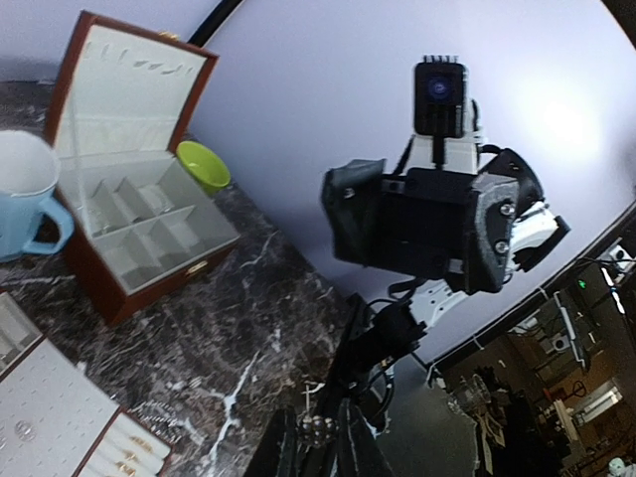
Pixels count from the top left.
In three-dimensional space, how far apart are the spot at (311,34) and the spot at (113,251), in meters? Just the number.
0.612
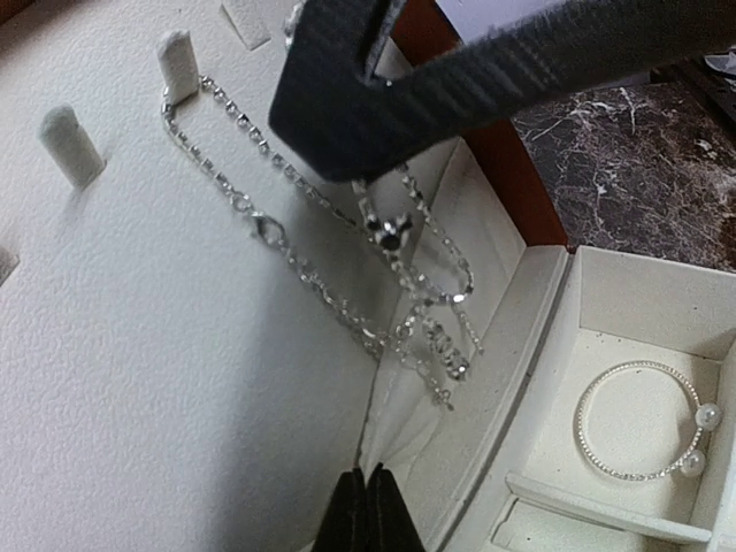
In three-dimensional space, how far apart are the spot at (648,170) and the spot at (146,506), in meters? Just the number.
0.319
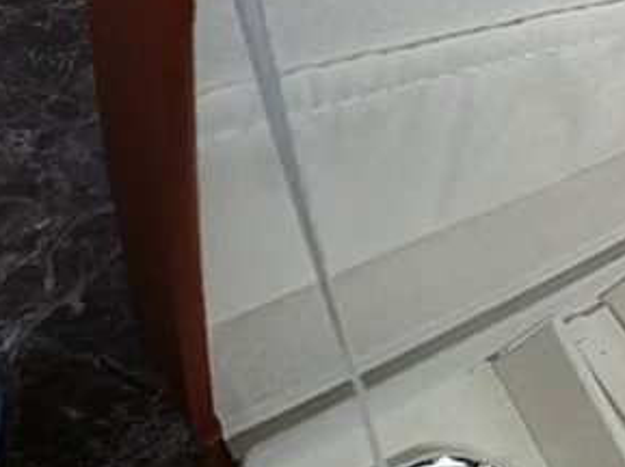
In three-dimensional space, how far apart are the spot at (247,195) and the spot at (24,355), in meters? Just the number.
0.101
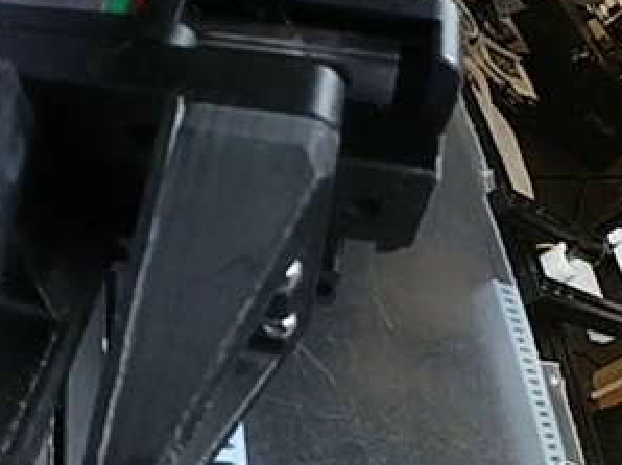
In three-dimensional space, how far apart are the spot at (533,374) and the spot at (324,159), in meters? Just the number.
0.619
